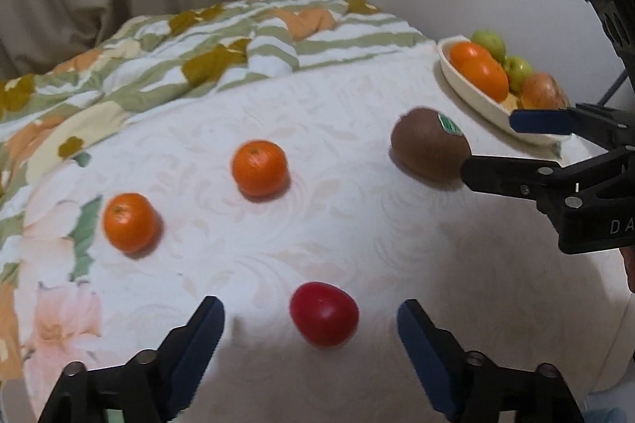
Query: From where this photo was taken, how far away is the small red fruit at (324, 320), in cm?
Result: 12.4 cm
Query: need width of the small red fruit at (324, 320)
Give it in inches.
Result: 1.4 in
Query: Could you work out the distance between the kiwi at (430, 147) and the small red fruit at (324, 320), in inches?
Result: 5.1 in
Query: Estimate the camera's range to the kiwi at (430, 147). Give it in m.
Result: 0.171 m
